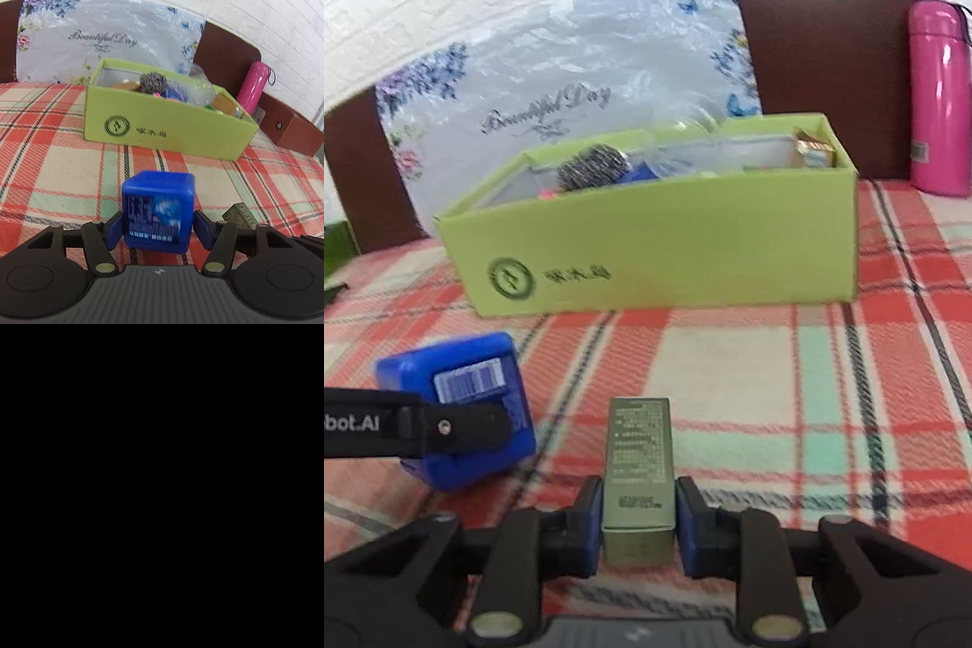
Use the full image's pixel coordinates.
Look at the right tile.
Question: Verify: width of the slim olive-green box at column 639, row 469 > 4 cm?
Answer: no

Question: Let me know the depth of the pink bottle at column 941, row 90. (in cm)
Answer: 31 cm

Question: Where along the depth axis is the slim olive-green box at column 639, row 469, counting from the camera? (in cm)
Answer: 14 cm

